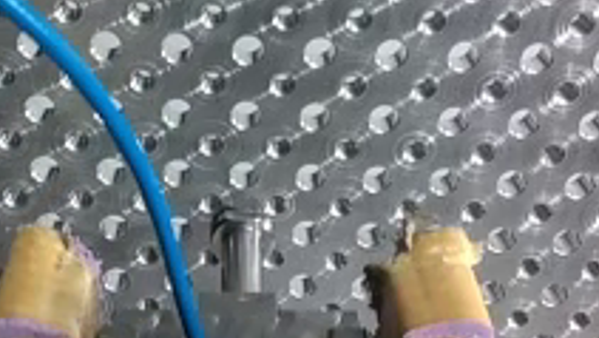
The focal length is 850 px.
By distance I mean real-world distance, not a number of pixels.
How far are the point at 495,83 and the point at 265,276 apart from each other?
0.092m

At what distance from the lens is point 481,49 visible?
0.240 metres

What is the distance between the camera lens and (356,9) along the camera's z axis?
0.232 meters

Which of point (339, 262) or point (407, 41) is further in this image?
point (339, 262)

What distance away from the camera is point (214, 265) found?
0.269 meters

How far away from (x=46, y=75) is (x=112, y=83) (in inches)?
0.73

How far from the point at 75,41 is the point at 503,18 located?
0.118 metres

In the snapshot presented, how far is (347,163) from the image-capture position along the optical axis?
25.5 cm

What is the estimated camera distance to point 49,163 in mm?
251

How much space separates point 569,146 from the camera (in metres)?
0.256

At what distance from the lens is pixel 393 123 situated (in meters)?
0.250

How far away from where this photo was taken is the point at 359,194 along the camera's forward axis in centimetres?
26.0

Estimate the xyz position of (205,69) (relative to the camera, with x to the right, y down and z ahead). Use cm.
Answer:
(-2.6, -2.8, 23.8)

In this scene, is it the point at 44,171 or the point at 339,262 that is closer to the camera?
the point at 44,171

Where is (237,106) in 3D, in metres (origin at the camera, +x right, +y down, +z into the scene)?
(-0.018, -0.018, 0.246)

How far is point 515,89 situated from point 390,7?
0.044 metres

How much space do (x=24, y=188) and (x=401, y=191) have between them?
114 mm

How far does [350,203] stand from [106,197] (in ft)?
0.243

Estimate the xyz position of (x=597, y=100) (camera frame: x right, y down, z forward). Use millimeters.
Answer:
(84, -19, 249)

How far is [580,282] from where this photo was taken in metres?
0.280
